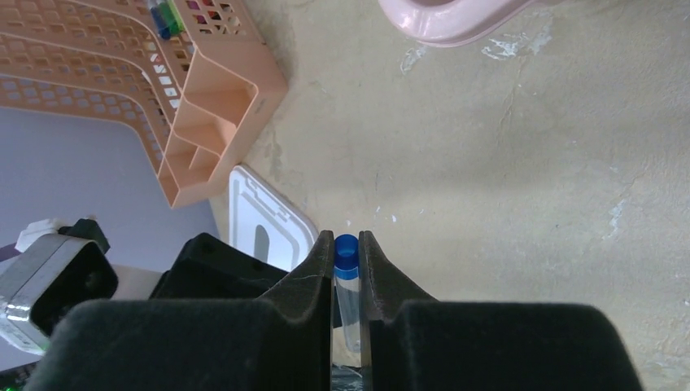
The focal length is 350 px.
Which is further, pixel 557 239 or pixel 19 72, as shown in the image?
pixel 19 72

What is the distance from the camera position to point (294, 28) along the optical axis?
15.26 inches

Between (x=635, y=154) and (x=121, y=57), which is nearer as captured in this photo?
(x=635, y=154)

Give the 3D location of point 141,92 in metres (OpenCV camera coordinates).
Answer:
(-0.345, -0.179, 0.576)

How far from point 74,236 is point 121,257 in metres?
0.58

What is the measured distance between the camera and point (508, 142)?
260 mm

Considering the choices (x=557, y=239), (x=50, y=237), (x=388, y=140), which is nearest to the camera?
(x=50, y=237)

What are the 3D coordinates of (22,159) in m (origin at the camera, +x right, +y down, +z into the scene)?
(-0.537, -0.069, 0.570)

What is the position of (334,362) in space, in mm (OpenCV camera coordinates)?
(-27, 242, 531)

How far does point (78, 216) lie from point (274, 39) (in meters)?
0.49

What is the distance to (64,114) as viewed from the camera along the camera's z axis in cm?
57.2

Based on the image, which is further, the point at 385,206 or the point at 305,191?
the point at 305,191

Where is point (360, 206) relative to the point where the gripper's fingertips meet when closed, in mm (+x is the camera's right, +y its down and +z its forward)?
(12, -10, 244)

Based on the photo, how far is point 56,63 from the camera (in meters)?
0.54

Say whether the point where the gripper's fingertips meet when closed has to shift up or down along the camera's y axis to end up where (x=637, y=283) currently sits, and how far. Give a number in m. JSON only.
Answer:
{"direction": "down", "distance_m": 0.038}

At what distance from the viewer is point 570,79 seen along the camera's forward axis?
0.22 m

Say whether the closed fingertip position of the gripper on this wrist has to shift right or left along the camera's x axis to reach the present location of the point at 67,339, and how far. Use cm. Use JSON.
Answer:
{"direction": "left", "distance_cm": 2.5}

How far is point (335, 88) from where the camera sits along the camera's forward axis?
0.37 metres

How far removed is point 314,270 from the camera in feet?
0.32

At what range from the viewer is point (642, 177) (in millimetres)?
209

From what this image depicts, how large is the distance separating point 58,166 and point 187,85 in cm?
36.4

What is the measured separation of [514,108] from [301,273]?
21.8cm

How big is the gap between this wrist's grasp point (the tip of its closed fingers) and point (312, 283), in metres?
0.06

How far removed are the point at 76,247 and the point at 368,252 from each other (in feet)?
0.47

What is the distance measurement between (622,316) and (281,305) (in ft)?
0.87

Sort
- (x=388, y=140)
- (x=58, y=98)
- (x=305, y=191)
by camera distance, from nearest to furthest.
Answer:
(x=388, y=140), (x=305, y=191), (x=58, y=98)

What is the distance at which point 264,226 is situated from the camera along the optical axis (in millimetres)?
538
